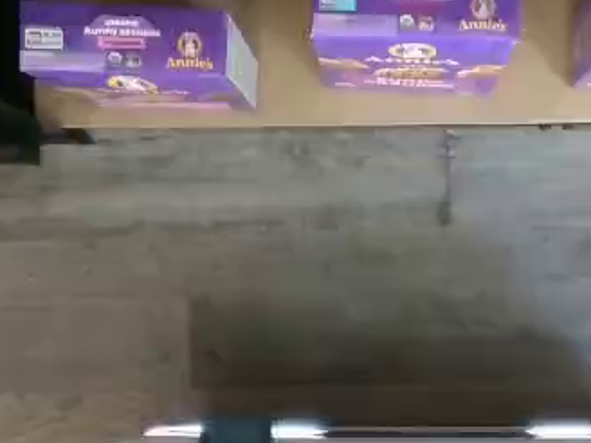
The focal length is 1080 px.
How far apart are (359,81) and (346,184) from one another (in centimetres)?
13.4

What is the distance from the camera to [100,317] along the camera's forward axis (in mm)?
1013

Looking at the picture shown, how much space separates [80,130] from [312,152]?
0.697 ft

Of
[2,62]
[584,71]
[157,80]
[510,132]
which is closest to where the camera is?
[157,80]

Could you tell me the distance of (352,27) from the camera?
730 millimetres

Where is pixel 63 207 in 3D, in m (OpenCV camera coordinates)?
(-0.213, -0.012, 1.020)

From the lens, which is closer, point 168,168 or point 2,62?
point 2,62

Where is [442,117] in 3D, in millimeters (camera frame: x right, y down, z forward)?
(126, -89, 932)

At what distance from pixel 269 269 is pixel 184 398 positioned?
14.3cm

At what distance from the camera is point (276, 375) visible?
1.00 meters

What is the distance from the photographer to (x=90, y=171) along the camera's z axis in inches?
40.14

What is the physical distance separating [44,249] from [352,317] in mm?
292

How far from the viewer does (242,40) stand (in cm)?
81.1

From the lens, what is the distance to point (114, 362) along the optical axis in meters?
1.01

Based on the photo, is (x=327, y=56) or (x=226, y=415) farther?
(x=226, y=415)

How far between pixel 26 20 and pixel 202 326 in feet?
1.18

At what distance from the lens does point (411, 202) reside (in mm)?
992

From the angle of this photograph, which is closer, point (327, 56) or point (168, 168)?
point (327, 56)

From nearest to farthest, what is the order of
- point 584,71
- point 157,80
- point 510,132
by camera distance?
point 157,80 → point 584,71 → point 510,132

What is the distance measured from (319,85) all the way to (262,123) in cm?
5.9

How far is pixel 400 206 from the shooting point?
992 mm

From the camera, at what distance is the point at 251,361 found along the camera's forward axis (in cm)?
99.9

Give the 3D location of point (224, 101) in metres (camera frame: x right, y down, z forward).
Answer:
(-0.057, -0.095, 0.878)
